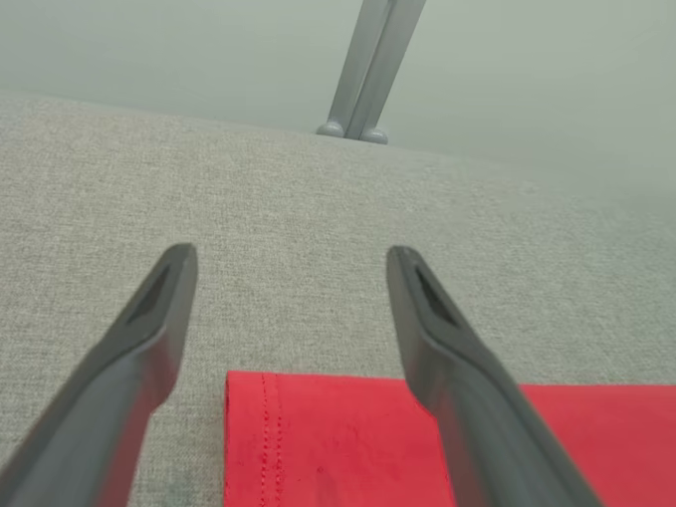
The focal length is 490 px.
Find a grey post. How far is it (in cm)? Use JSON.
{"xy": [388, 13], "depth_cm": 59.5}
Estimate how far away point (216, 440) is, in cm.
17.0
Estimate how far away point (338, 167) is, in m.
0.338
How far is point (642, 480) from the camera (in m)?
0.185
